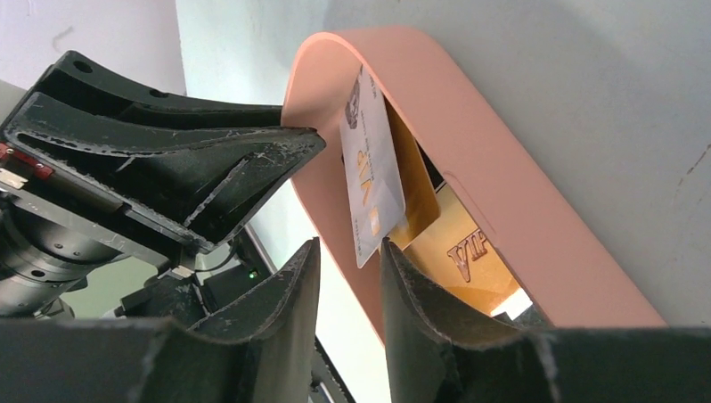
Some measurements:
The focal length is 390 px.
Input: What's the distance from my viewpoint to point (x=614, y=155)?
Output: 11.3 centimetres
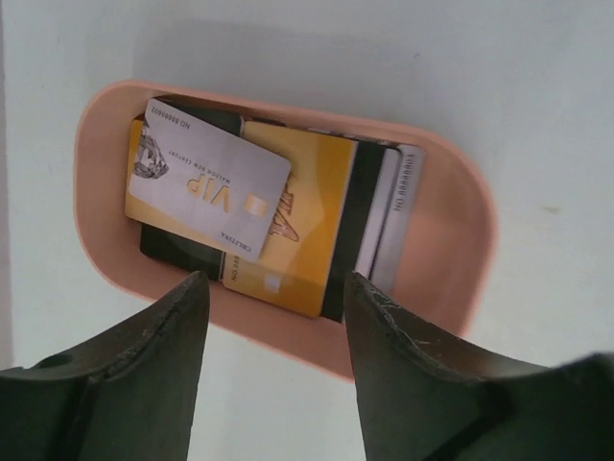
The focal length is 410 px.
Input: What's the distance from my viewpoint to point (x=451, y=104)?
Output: 17.2 centimetres
